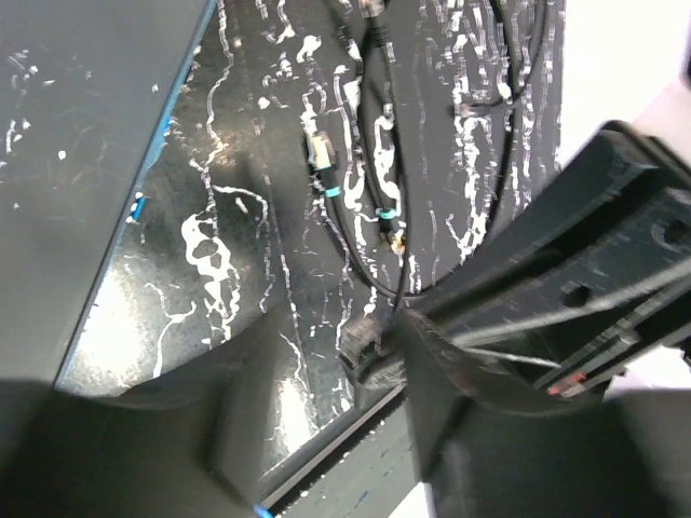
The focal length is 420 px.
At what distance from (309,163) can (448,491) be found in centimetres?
24.1

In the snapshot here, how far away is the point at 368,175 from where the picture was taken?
13.21 inches

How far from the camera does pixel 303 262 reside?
0.305 metres

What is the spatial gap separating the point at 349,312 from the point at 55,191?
233 mm

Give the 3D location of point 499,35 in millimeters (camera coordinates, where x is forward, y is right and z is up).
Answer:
(443, 162, 242)

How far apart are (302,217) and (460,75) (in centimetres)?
23.2

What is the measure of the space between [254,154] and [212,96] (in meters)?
0.041

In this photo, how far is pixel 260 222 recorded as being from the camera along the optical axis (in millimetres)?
274

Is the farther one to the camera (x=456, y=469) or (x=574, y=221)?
(x=574, y=221)

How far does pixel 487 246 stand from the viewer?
0.529 ft

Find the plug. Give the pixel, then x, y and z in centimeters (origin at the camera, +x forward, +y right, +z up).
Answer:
(396,240), at (37.6, 4.4, 2.0)

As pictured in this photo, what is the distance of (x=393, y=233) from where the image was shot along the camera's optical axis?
37.0 cm

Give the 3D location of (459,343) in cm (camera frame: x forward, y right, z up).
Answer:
(15.2, 4.1, -2.9)

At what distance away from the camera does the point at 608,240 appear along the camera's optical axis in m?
0.135

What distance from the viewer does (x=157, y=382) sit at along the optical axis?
0.078m

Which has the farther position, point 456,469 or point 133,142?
point 133,142

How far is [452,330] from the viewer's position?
0.154m

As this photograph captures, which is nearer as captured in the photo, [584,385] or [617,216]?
[617,216]
